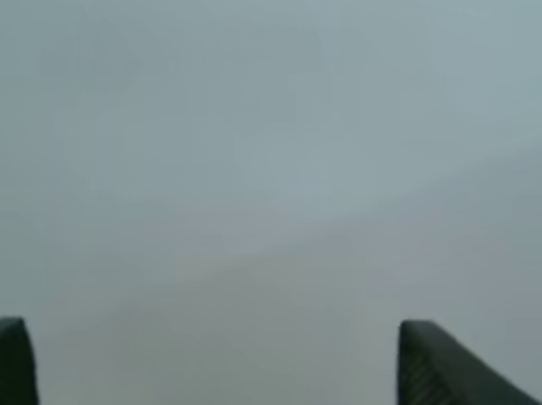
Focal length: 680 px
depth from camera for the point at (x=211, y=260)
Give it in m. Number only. 0.36
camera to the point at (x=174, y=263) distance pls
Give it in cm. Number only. 37
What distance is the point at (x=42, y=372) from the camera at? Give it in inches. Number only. 17
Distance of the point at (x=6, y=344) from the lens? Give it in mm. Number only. 111
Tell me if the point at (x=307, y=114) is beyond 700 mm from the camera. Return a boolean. false
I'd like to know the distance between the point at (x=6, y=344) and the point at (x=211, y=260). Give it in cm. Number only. 25
